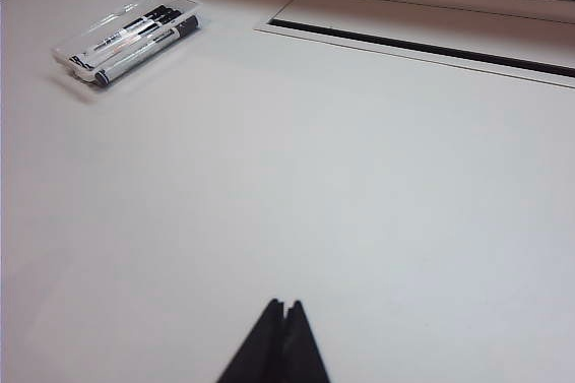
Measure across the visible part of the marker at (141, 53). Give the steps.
Actual size ≈ 14.6 cm
Edges: (96, 82), (196, 19)
Apparent size = sqrt((196 - 96)^2 + (82 - 19)^2) = 118 px
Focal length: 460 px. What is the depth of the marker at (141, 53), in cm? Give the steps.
Distance from the camera = focal length * actual size / apparent size = 460 * 14.6 / 118 = 56.9 cm
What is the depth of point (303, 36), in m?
0.557
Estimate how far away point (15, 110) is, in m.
0.524
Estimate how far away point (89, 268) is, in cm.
35.3
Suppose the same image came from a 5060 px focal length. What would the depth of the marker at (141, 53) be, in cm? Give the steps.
Distance from the camera = focal length * actual size / apparent size = 5060 * 14.6 / 118 = 626.1 cm
